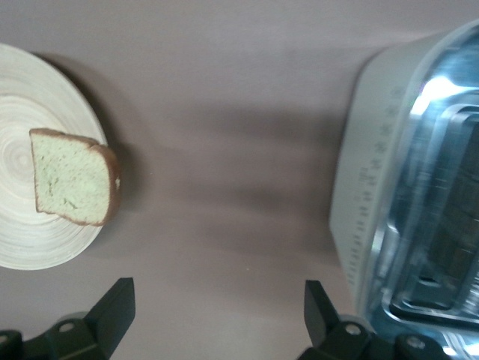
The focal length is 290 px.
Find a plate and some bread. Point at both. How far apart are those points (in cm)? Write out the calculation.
Plate: pixel (39, 97), depth ≈ 37.3 cm
Bread: pixel (77, 169), depth ≈ 36.7 cm
Offset in the image plane ≈ 10.7 cm
Depth offset = 37.3 - 36.7 = 0.6 cm
Total distance = √(offset in the image plane² + depth offset²) = √(10.7² + 0.6²) = 10.7 cm
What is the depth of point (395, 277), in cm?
20.8
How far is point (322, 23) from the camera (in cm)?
32.0
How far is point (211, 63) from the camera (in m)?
0.350
